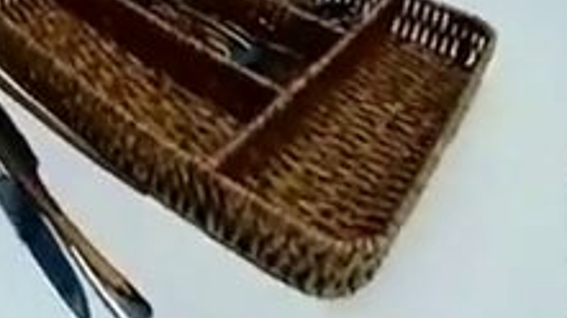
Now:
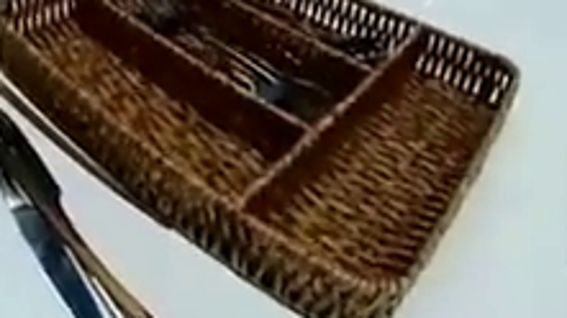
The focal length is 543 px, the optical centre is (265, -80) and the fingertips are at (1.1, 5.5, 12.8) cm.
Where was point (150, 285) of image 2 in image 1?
[126, 251]
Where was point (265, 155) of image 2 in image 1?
[239, 118]
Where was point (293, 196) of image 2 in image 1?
[269, 159]
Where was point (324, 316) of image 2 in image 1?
[302, 279]
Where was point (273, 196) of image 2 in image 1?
[248, 159]
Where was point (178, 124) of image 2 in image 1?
[152, 90]
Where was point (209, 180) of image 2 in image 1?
[182, 144]
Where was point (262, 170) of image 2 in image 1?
[236, 133]
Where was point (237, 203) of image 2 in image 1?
[209, 163]
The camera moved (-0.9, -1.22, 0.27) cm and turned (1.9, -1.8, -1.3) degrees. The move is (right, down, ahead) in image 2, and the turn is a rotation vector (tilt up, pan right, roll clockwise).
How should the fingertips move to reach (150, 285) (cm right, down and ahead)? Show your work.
Match in image 1: (126, 251)
Lens distortion: too large to triangulate
Estimated depth ~ 24.0 cm
Right of the camera ~ -6.2 cm
Down from the camera ~ 19.8 cm
Offset = (right, down, depth) - fingertips = (-6.2, 19.8, 24.0) - (1.1, 5.5, 12.8) = (-7.3, 14.3, 11.2) cm
Between the fingers? no
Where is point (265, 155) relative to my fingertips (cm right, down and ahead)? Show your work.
Match in image 1: (239, 118)
Lens distortion: too large to triangulate
Estimated depth ~ 33.6 cm
Right of the camera ~ 0.0 cm
Down from the camera ~ 15.6 cm
Offset = (right, down, depth) - fingertips = (0.0, 15.6, 33.6) - (1.1, 5.5, 12.8) = (-1.1, 10.1, 20.8) cm
Between the fingers? no
